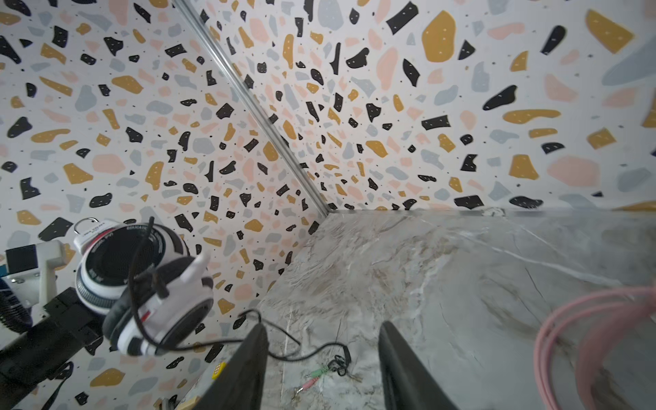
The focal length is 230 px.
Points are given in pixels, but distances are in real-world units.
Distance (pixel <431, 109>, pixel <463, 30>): 12.5 cm
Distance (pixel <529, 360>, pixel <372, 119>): 47.4 cm
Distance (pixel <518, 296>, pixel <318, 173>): 62.5 cm
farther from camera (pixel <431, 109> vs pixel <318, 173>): pixel <318, 173>
